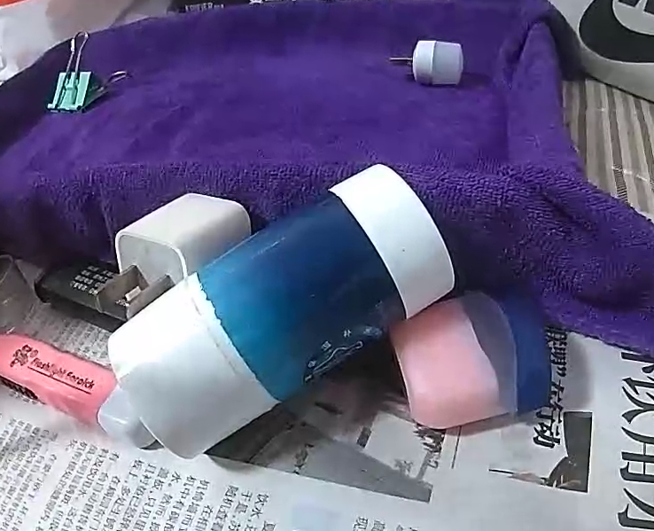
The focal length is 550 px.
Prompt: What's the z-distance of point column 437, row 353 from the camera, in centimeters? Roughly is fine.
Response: Estimated at 12 centimeters.

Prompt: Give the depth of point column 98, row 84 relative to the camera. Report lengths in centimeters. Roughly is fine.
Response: Close to 32 centimeters.

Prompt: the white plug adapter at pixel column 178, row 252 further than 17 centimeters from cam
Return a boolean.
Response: False

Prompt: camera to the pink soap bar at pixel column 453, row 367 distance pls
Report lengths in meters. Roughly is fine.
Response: The pink soap bar at pixel column 453, row 367 sits about 0.12 meters away.

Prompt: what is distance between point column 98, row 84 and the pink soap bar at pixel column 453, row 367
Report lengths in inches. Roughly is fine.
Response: I'd say 12 inches.

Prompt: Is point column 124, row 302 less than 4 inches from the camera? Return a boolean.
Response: False

